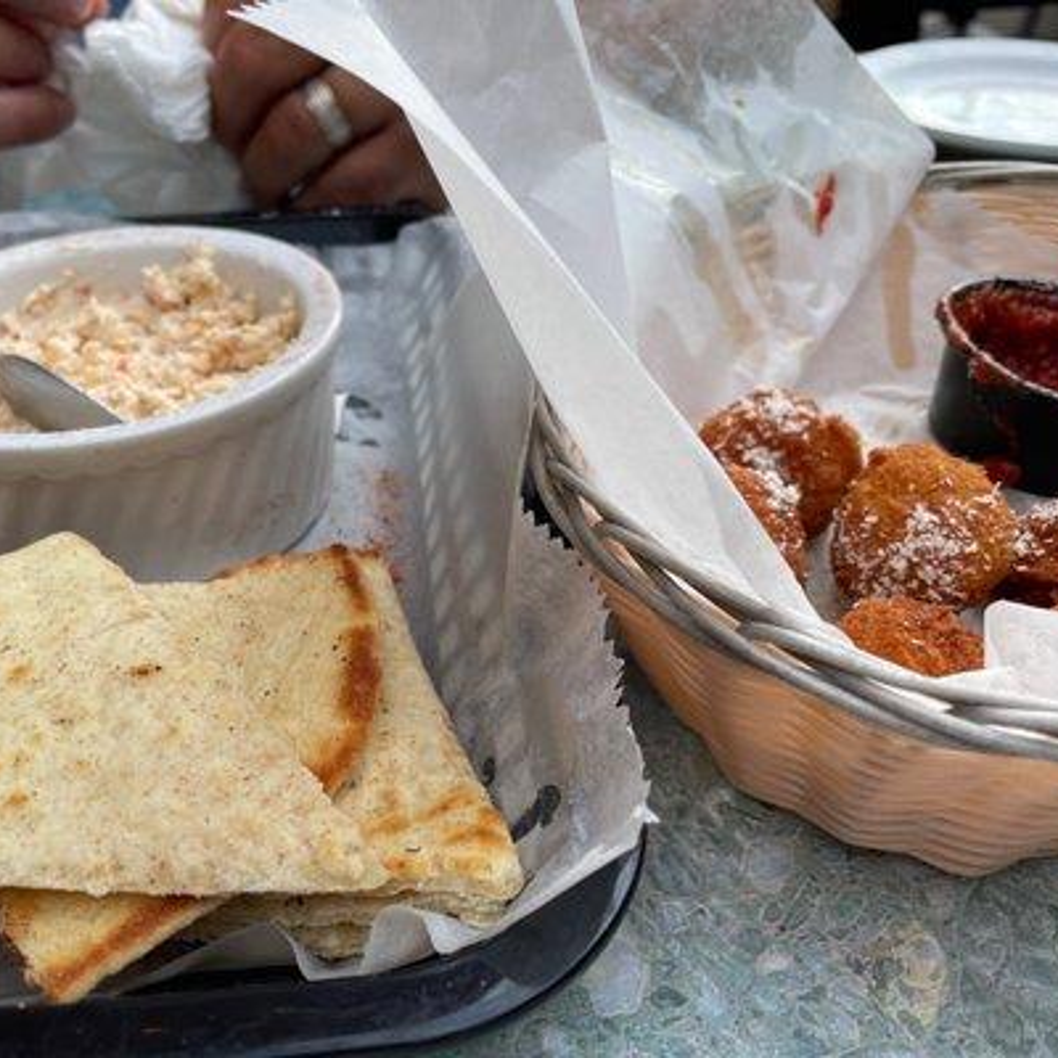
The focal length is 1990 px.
Out of the breaded fried ball at column 921, row 530 and the point at column 612, row 731, the one further from the camera is the breaded fried ball at column 921, row 530.
Out of the point at column 167, row 281 and the point at column 546, row 530, the one further from the camera is the point at column 167, row 281.
Out of the point at column 985, row 93 and the metal spoon at column 6, row 366, the one further from the camera is the point at column 985, row 93.
